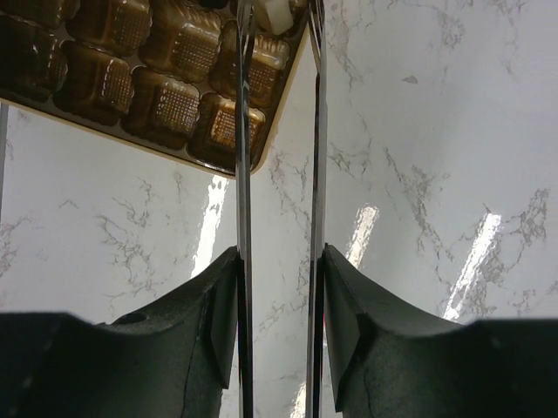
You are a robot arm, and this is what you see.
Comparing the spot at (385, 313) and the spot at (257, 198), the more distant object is the spot at (257, 198).
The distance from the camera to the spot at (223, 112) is 24.2cm.
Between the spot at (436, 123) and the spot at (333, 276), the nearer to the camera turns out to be the spot at (333, 276).
